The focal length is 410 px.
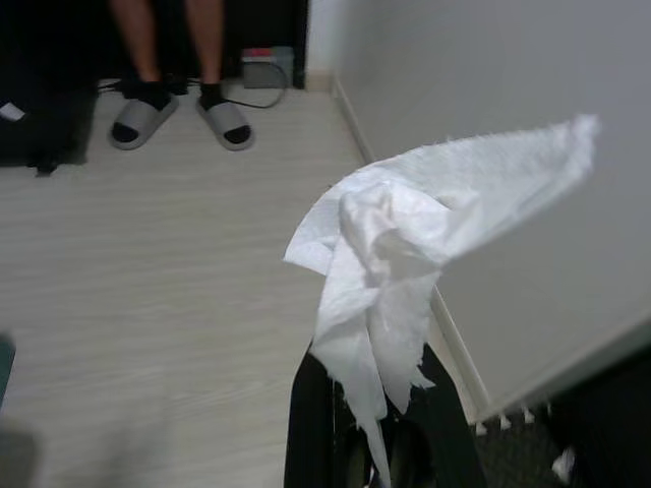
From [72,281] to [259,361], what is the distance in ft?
1.513

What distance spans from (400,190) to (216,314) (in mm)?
879

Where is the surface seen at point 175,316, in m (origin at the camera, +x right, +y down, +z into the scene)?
(-0.329, 0.162, 0.887)

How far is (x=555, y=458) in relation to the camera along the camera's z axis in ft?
2.690

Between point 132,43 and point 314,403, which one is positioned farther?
point 132,43

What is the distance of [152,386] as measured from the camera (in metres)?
0.822

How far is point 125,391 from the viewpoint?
820mm

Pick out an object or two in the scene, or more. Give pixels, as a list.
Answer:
- crumpled white tissue (407, 234)

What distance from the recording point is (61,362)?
830mm

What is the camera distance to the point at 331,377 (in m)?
0.070

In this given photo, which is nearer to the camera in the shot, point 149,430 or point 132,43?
point 149,430

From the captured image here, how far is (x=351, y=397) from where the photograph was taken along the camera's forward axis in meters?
0.069

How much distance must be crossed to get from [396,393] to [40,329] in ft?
3.294

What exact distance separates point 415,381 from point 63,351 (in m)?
0.971

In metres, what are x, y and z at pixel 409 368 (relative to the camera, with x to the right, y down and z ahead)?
(0.014, 0.021, 0.069)

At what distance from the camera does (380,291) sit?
0.233ft

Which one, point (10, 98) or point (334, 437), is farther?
point (10, 98)

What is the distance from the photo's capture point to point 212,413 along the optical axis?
0.804 meters
